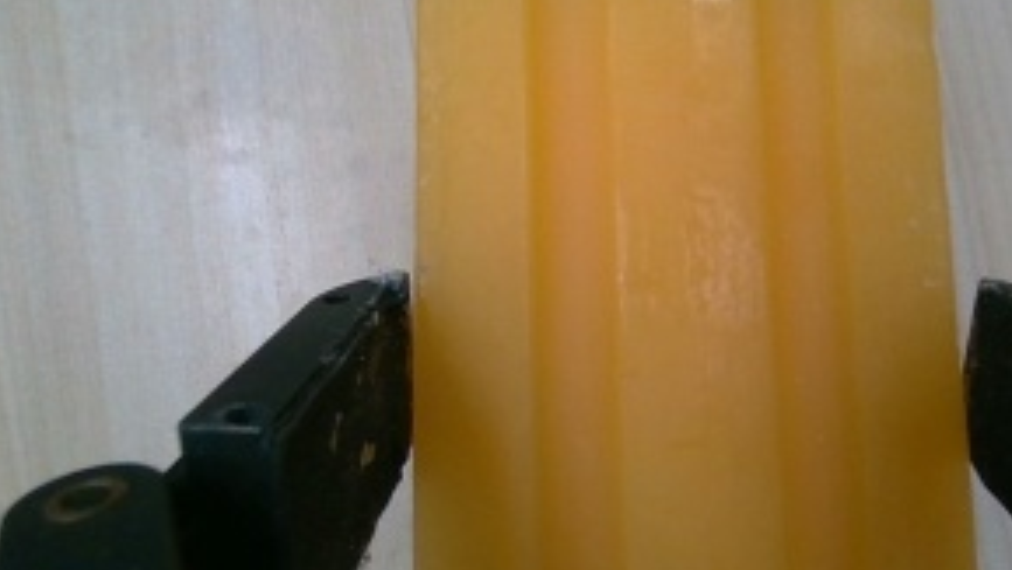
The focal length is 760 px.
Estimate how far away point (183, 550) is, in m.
0.07
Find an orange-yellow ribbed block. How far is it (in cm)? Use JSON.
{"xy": [691, 459], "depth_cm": 9.8}
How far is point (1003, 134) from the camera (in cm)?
19.2
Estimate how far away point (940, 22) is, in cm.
19.4
